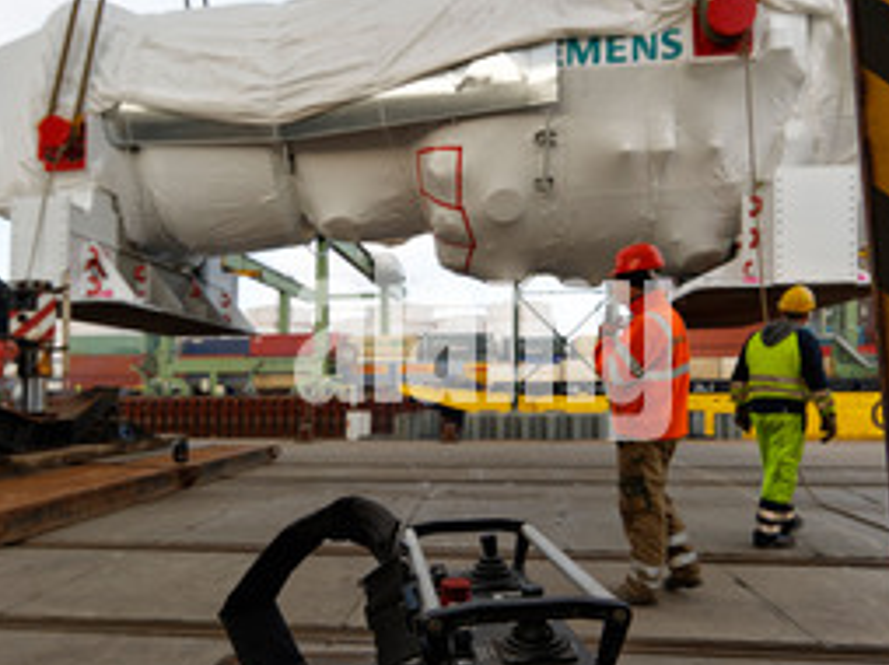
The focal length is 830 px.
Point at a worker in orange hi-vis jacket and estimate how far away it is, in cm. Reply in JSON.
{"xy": [649, 425], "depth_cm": 469.5}
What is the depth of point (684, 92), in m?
6.555
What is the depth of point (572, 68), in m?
6.555
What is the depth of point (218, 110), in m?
6.929
